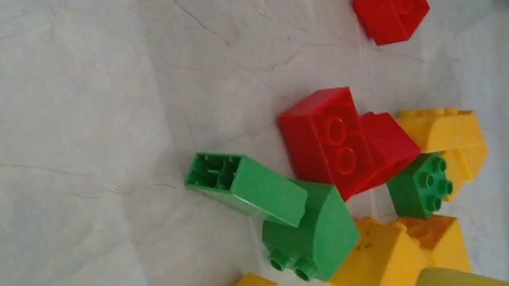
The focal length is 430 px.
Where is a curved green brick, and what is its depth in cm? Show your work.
Position in the image: (420, 189)
Opposite edges: (396, 211), (446, 168)
Span in the image = √((446 - 396)² + (211 - 168)²) = 66 px
Real span ≈ 3.8 cm
Depth = focal length × real span / span in the image = 430 × 3.8 / 66 = 24.8 cm
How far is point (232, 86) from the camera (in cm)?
19.1
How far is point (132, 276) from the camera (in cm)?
16.3
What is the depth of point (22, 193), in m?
0.141
